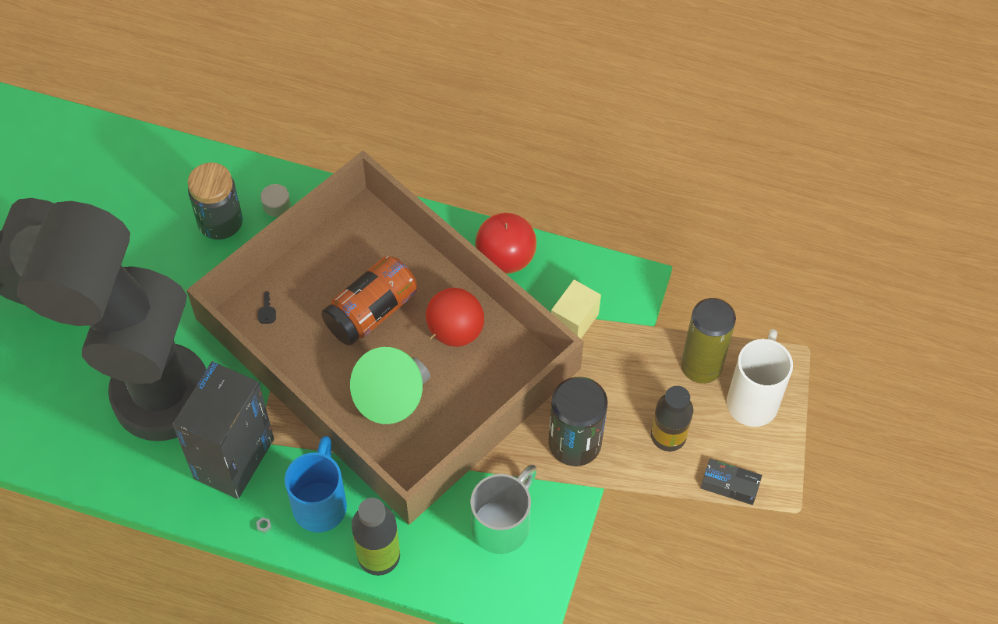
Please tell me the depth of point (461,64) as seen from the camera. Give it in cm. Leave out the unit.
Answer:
344
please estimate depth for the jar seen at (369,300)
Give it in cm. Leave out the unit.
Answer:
207
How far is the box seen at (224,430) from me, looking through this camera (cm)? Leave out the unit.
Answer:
188
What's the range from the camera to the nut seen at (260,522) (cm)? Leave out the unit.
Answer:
199
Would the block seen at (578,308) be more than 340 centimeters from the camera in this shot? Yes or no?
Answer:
no
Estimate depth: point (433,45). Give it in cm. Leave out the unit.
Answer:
347
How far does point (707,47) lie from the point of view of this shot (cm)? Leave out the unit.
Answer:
347
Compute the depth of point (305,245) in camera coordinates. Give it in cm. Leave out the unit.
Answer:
218
